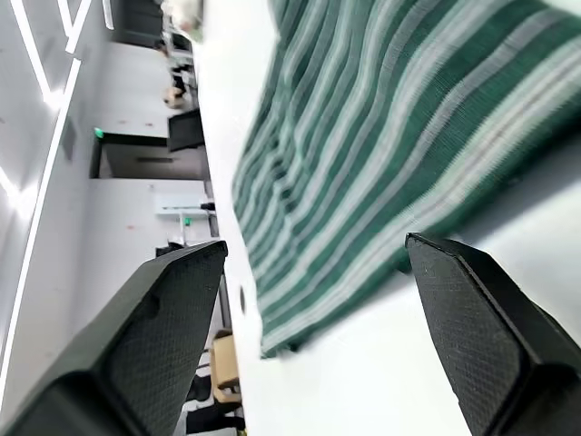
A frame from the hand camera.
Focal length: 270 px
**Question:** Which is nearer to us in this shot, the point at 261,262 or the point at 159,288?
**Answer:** The point at 159,288.

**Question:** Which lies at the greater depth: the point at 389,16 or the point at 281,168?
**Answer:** The point at 281,168.

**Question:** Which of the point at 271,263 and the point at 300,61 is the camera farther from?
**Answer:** The point at 271,263.

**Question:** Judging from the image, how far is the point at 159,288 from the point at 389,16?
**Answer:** Roughly 14.5 centimeters.

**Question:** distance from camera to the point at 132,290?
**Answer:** Roughly 6.1 centimeters.

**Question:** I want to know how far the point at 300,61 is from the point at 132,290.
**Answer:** Roughly 23.6 centimeters.

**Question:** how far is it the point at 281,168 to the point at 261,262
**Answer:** Roughly 11.5 centimeters.

